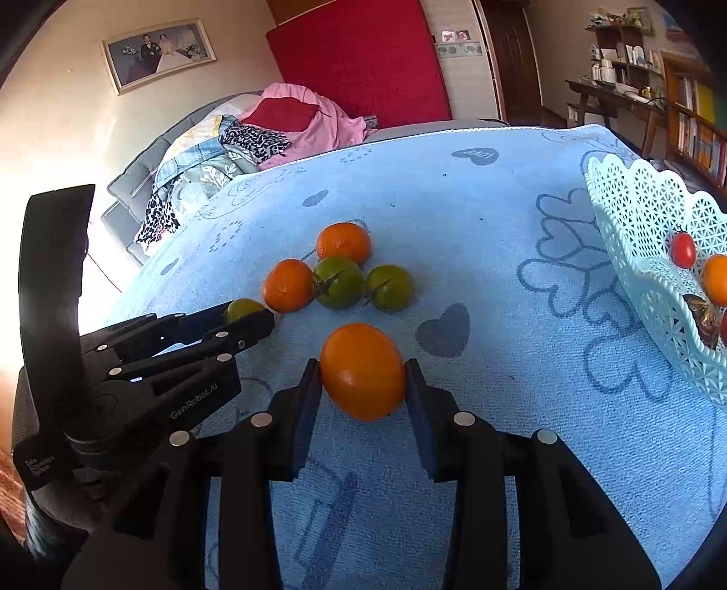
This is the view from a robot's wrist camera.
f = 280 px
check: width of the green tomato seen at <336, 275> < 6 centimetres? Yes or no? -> yes
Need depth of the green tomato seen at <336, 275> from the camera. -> 16.9 centimetres
